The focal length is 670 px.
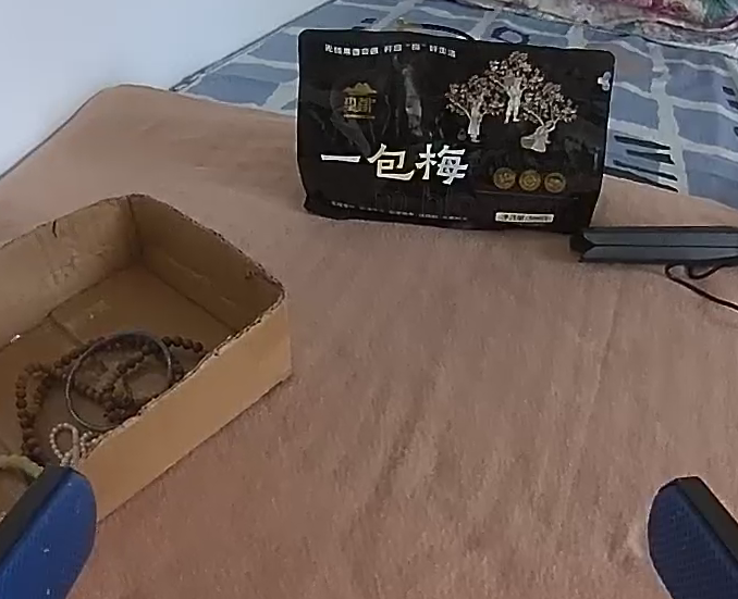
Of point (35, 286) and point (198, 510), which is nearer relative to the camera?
point (198, 510)

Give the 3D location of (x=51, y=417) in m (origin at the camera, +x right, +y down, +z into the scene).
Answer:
(-0.184, 0.070, 0.355)

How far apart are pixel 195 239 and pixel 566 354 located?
24.7 centimetres

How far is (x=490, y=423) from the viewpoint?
0.374 meters

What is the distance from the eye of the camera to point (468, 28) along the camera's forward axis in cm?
99.5

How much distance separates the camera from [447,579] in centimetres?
29.7

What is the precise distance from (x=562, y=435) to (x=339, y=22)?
837 mm

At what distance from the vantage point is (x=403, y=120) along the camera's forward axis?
1.598 ft

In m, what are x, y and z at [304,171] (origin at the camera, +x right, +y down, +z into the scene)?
(-0.051, -0.100, 0.516)

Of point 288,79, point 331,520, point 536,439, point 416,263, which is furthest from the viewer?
point 288,79

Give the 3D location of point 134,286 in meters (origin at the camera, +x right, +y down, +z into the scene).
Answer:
(-0.162, -0.008, 0.445)

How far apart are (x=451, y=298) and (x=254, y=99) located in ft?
1.358

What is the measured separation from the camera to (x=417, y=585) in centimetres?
29.5

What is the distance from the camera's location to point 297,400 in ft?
1.263

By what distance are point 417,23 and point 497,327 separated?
0.730m

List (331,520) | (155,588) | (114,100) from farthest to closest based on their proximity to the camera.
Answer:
(114,100) > (331,520) > (155,588)

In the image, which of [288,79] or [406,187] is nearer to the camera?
[406,187]

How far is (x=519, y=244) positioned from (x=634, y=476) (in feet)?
0.731

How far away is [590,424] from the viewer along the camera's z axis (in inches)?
14.70

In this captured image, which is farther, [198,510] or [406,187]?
[406,187]

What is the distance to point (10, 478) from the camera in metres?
0.318

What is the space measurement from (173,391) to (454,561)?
0.157 m

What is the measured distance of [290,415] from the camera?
0.375 metres
